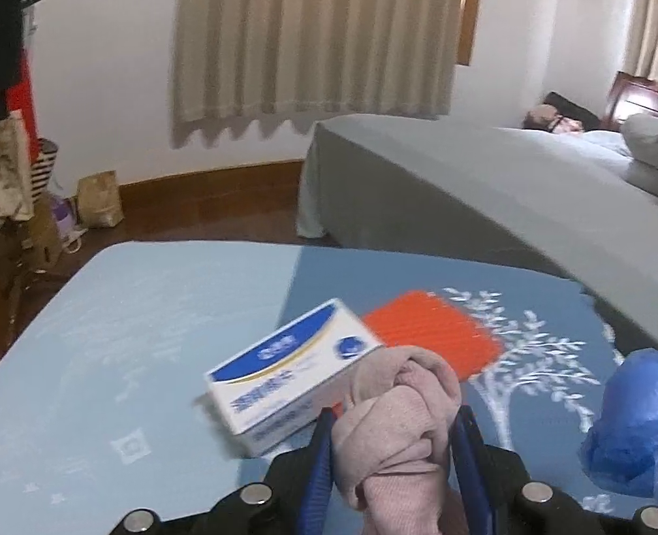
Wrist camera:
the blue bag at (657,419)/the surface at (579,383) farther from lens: the surface at (579,383)
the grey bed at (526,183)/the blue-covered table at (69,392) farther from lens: the grey bed
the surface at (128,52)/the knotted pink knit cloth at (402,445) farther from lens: the surface at (128,52)
